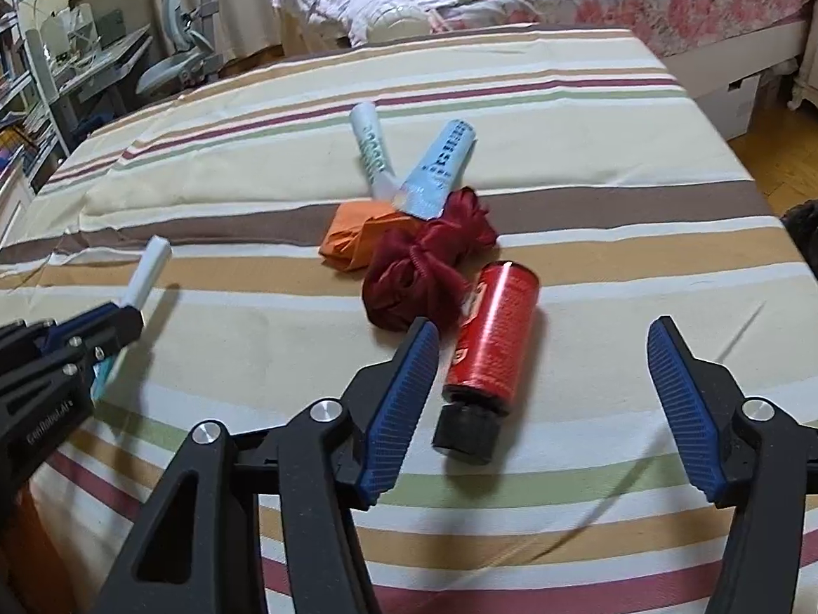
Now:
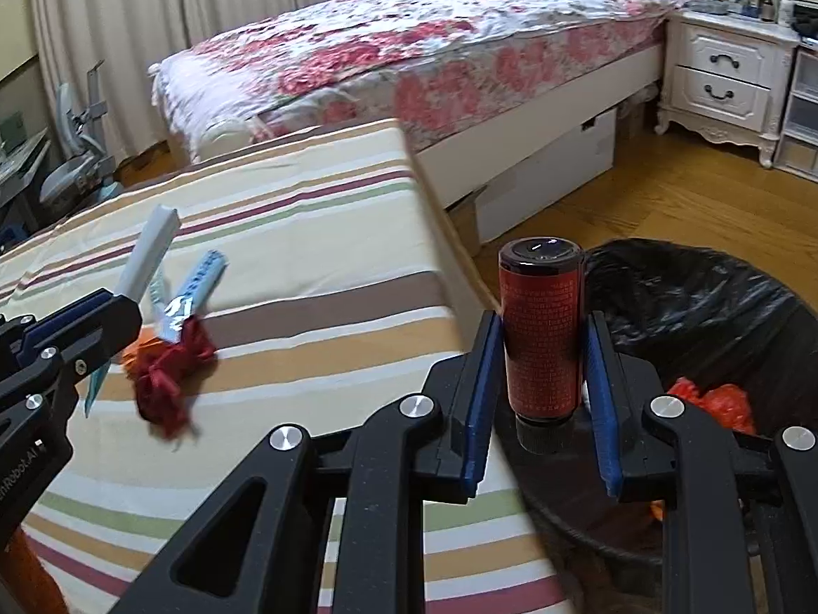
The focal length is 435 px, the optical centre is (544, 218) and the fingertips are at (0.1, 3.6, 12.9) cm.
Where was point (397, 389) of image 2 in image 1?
[760, 297]
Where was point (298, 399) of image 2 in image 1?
[641, 301]
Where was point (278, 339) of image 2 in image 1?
[590, 230]
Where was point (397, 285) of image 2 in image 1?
[723, 189]
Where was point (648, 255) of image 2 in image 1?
out of view
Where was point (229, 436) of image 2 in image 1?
[564, 346]
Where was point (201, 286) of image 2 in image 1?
[455, 158]
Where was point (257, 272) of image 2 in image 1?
[524, 153]
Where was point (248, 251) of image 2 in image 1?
[500, 130]
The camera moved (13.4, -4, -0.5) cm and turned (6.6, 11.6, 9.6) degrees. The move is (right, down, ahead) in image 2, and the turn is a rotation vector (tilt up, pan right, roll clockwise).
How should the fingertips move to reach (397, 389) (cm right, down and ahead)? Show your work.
Match in image 1: (760, 297)
Lens distortion: too large to triangulate
Depth by eye ≈ 18.5 cm
Right of the camera ≈ -6.9 cm
Down from the camera ≈ 8.1 cm
Offset = (right, down, depth) - fingertips = (-6.9, 8.1, 18.5) - (0.1, 3.6, 12.9) = (-7.0, 4.5, 5.6) cm
Is that point where the fingertips would close? no
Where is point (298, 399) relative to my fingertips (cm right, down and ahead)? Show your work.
Match in image 1: (641, 301)
Lens distortion: too large to triangulate
Depth by eye ≈ 17.6 cm
Right of the camera ≈ -12.2 cm
Down from the camera ≈ 9.0 cm
Offset = (right, down, depth) - fingertips = (-12.2, 9.0, 17.6) - (0.1, 3.6, 12.9) = (-12.3, 5.4, 4.7) cm
Is that point where the fingertips would close? no
